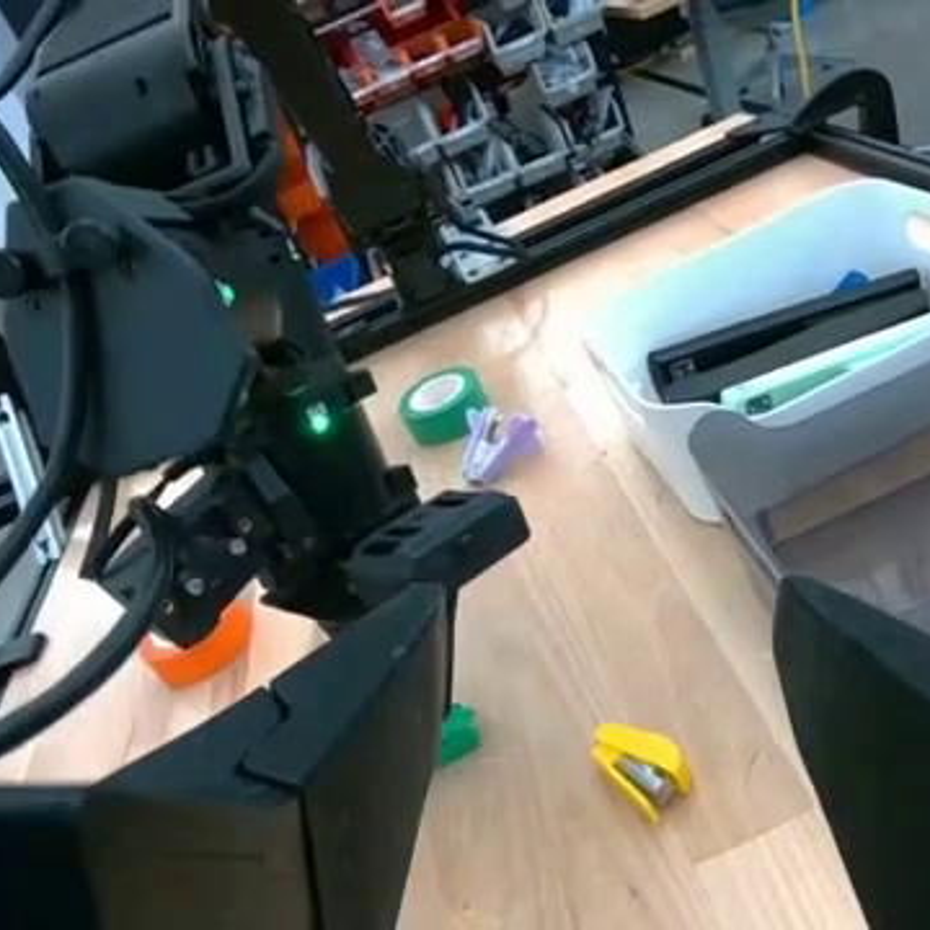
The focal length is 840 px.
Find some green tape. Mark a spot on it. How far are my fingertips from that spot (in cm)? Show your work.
Where the fingertips would meet: pixel (609, 612), depth ≈ 10.9 cm
Green tape: pixel (435, 404), depth ≈ 58.0 cm
Forward = object depth − fingertip depth = 58.0 − 10.9 = 47.1 cm
Right of the fingertips ≈ -7.5 cm
Down from the fingertips ≈ -6.4 cm
Distance = √(forward² + right² + down²) = √(47.1² + (-7.5)² + (-6.4)²) = 48.1 cm
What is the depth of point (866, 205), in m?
0.468
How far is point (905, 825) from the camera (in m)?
0.076
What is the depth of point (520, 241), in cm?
78.9
